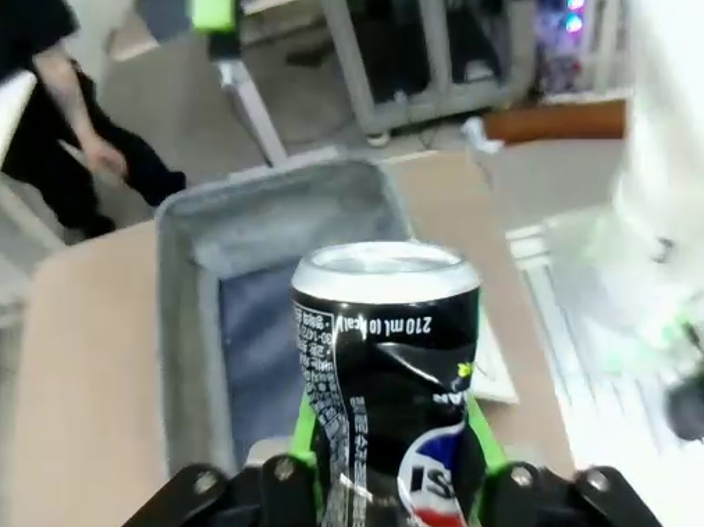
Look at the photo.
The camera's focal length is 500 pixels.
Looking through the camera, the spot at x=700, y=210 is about 36 cm away.
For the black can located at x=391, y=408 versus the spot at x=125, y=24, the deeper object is the spot at x=125, y=24.
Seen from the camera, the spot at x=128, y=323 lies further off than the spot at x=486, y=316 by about 8 cm.
